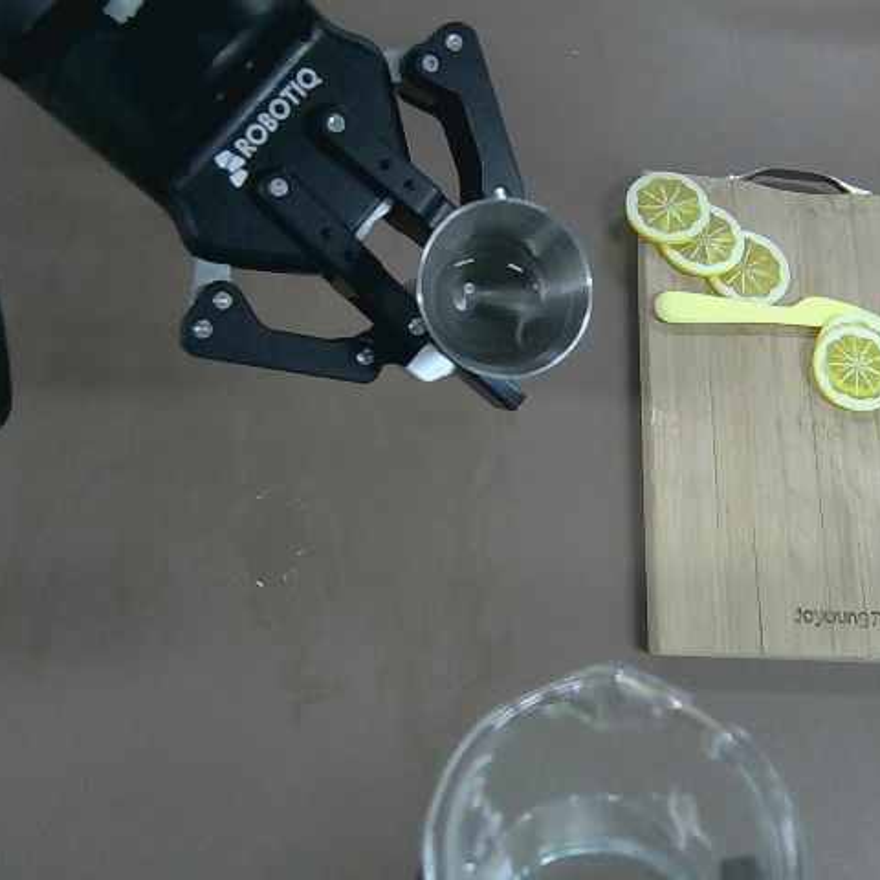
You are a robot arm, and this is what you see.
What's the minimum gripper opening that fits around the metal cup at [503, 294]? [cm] 5.0 cm wide.
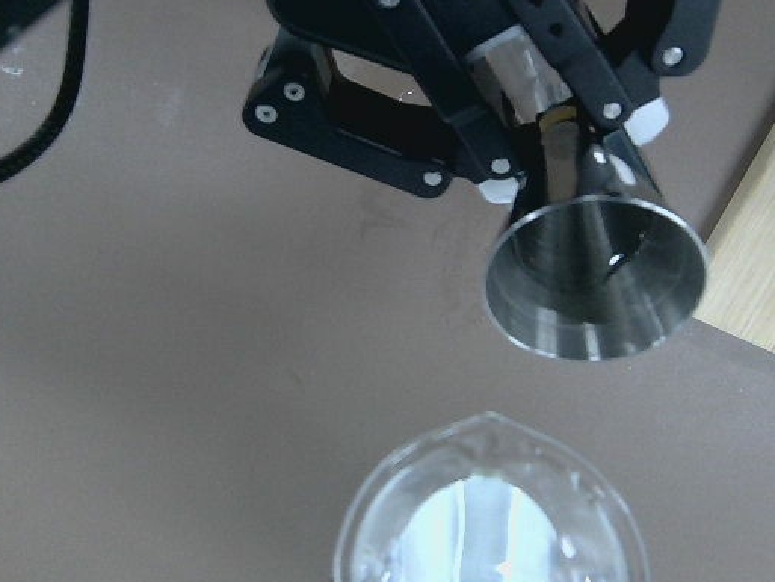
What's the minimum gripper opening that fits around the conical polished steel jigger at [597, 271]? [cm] 4.9 cm wide.
